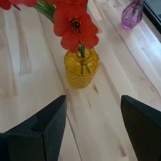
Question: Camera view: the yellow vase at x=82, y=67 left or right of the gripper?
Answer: left

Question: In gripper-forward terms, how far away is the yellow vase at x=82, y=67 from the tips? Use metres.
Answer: 0.174 m

